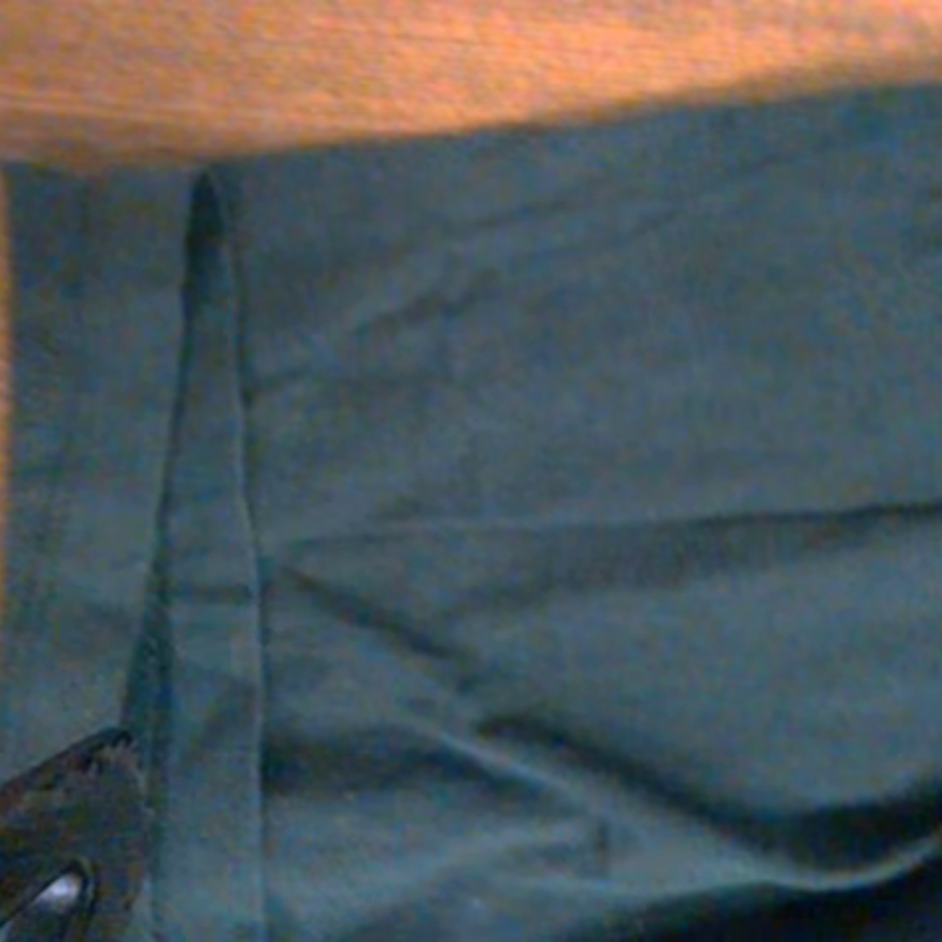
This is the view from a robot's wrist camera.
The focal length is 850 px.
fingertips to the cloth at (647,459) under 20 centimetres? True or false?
true
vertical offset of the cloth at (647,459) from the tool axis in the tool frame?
2.0 centimetres down
